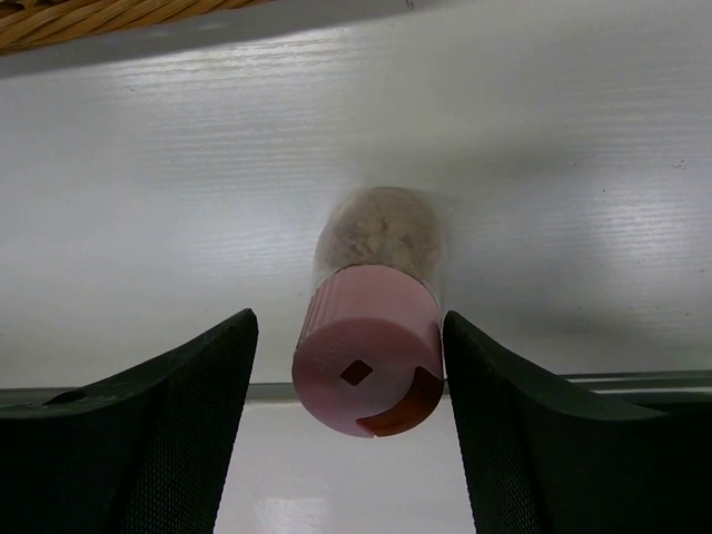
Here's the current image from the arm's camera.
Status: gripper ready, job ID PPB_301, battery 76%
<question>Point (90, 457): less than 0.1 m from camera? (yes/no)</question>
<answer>Yes</answer>
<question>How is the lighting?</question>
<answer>Dim, with soft reflections and shadows.</answer>
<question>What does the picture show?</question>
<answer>A small clear container with a pink lid sits on a pale surface between two black gripper fingers.</answer>
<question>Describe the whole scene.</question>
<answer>A clear container with a pink lid and light brown contents stands on a pale, faintly grained surface. Two black gripper fingers reach in on either side of it from the bottom of the view. Part of a woven wicker item shows in the top left corner.</answer>
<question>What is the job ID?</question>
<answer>The job ID is PPB_301.</answer>
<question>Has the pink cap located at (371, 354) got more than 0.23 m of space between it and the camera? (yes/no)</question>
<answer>No</answer>
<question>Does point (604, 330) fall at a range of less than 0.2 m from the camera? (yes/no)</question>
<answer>No</answer>
